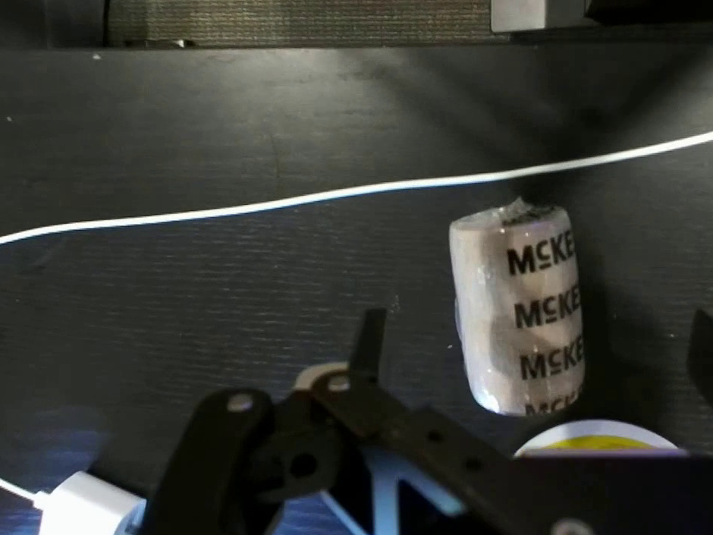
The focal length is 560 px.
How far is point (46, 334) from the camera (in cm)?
31.5
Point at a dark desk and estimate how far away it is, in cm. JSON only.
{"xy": [253, 303], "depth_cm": 28.9}
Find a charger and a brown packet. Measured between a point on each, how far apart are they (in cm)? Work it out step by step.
Charger: pixel (86, 513), depth ≈ 30.8 cm
Brown packet: pixel (518, 312), depth ≈ 21.3 cm
Offset in the image plane ≈ 25.4 cm
Depth offset = 30.8 − 21.3 = 9.5 cm
Total distance = √(offset in the image plane² + depth offset²) = √(25.4² + 9.5²) = 27.1 cm
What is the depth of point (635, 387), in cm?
26.5
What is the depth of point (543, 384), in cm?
22.0
